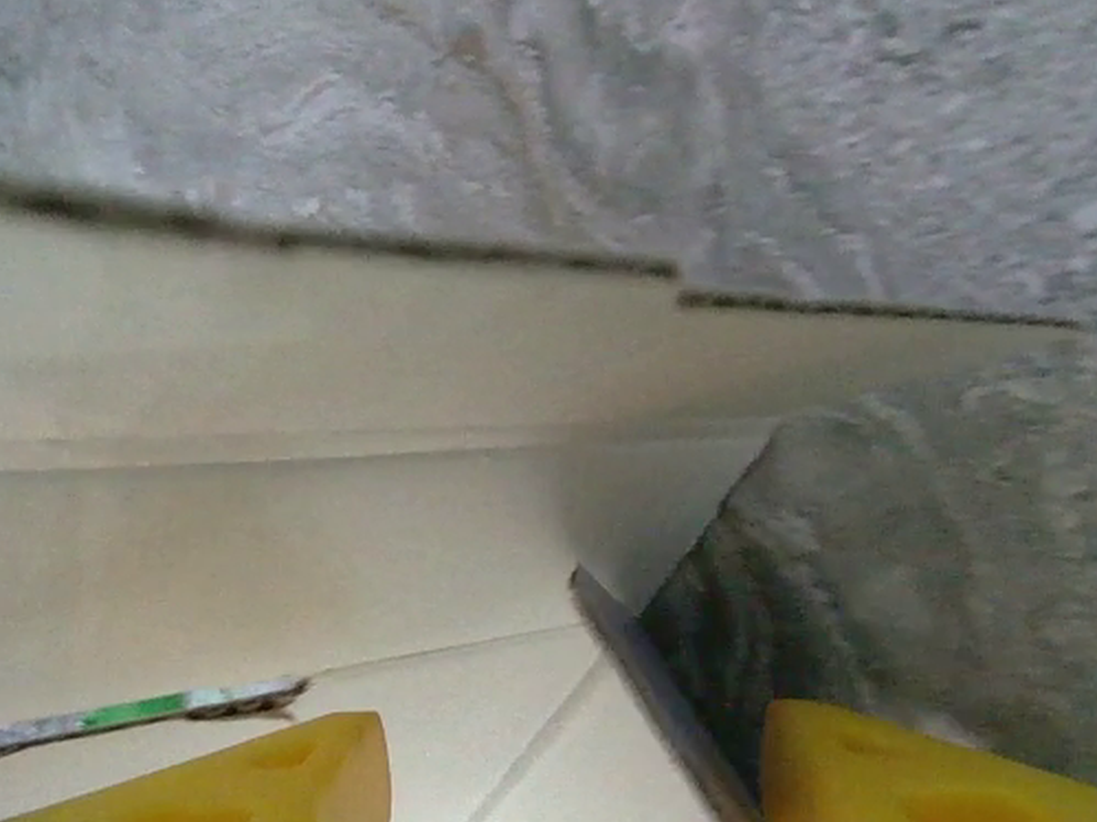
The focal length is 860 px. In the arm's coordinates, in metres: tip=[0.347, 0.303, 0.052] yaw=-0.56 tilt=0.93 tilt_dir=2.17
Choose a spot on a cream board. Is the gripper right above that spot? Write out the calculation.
Cream board: pixel (170, 460)
Going straight down, the gripper lands at: (771, 664)
Error right in the picture: about -0.007 m
Error up in the picture: about 0.035 m
Picture right, in the arm's axes = (cos(yaw), sin(yaw)) = (cos(-0.56), sin(-0.56)) = (0.847, -0.531)
Picture up, in the arm's axes = (-sin(yaw), cos(yaw)) = (0.531, 0.847)
Move = error right * picture right + error up * picture up = -0.007 * (0.847, -0.531) + 0.035 * (0.531, 0.847) = (0.013, 0.033) m
New position = tip + move = (0.347, 0.303) + (0.013, 0.033) = (0.360, 0.336) m
Distance to move = sqrt(0.013^2 + 0.033^2) = 0.035 m
Lined up (within 0.02 m)? 0.035 >= 0.02, so no
